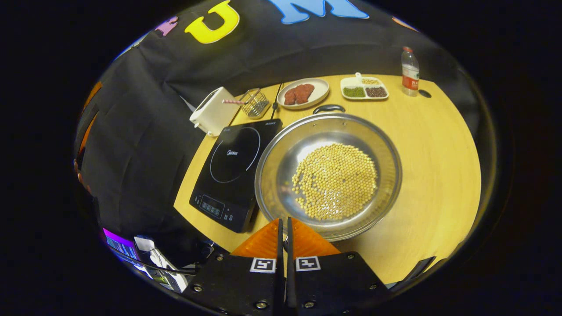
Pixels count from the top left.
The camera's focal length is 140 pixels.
Q: Please compare the point at column 235, row 152 and the point at column 362, row 174 and say which is nearer to the camera.
A: The point at column 362, row 174
Q: Could you work out the distance between the beans at column 336, row 179 and the point at column 362, row 174 (centimeters)? Write numbers in words.
A: Five centimetres
Q: Give the depth of the beans at column 336, row 179 relative to the camera. Use centimeters. Write numbers in words.
A: Twenty-six centimetres
Q: Which of the point at column 228, row 235 and the point at column 165, row 121 is at the greater distance from the camera?
A: The point at column 165, row 121
Q: what is distance of the point at column 351, row 136 to the camera
Use centimeters. Write numbers in words.
A: Twenty-seven centimetres
Q: Tell me the distance from the viewpoint to the point at column 372, row 83. Use centimeters. Write numbers in words.
A: Thirty-six centimetres
